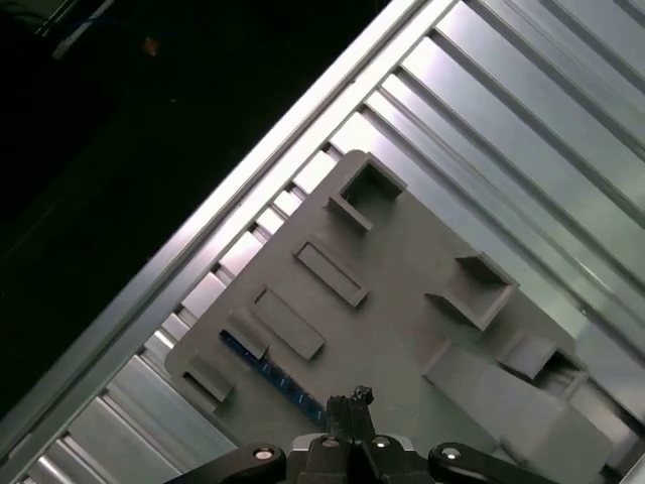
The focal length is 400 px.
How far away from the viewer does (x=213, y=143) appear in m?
1.10

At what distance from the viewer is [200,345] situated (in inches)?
10.97

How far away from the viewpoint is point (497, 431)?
0.531 ft

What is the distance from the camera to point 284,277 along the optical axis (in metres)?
0.28

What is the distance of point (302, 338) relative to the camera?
0.27 m

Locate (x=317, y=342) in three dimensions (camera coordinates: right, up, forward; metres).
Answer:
(-0.002, -0.064, 0.270)

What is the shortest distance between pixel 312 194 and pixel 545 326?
0.19 meters

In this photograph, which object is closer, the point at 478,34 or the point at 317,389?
the point at 317,389

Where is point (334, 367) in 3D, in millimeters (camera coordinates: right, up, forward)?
(9, -84, 279)

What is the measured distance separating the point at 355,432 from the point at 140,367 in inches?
8.19

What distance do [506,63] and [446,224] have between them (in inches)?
5.21

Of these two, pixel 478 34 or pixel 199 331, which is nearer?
pixel 199 331

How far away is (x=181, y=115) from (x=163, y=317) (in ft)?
3.14

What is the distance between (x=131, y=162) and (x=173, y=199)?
0.515ft

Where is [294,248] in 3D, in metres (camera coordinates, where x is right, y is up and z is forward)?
(-0.018, -0.001, 0.273)

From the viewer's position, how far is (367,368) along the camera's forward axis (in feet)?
0.92

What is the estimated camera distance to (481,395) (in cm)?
19.6

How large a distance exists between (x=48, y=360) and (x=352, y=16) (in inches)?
49.90

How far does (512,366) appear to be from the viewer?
0.863 feet

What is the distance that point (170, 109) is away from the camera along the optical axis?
1103mm
